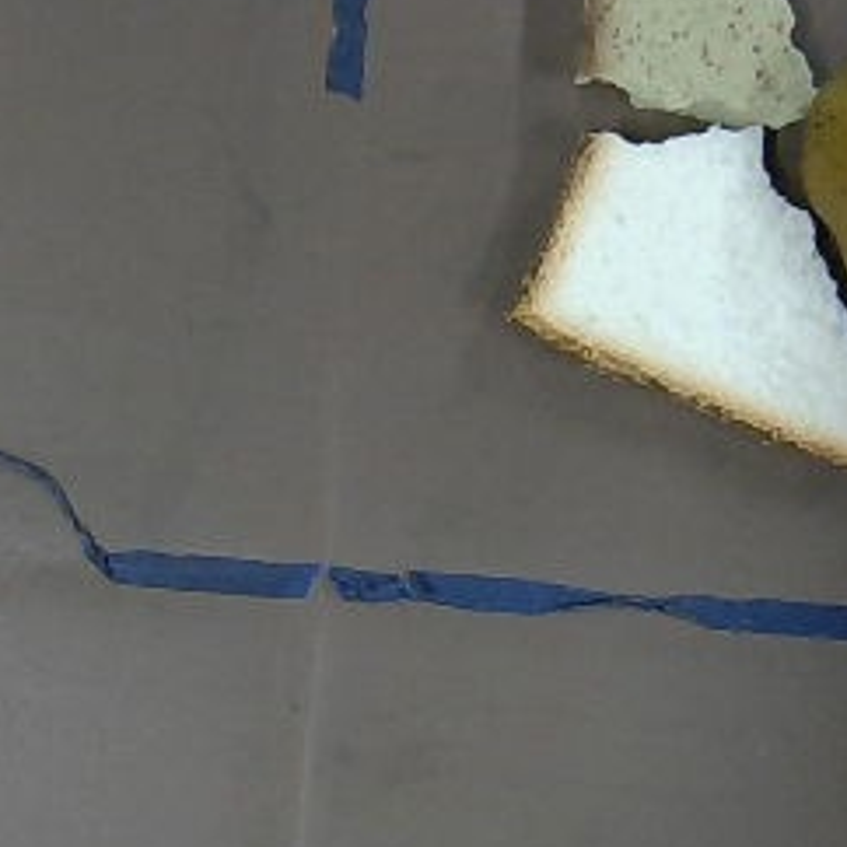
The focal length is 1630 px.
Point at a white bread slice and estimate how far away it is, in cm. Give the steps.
Location: (680, 278)
Endpoints: (691, 401), (776, 190)
Span in pixels = √((776 - 691)² + (401 - 190)²) = 227 px
Real span ≈ 6.1 cm
Depth = focal length × real span / span in pixels = 1630 × 6.1 / 227 = 43.8 cm
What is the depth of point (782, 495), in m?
0.458
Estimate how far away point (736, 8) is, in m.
0.436
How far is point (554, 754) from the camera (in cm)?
45.9
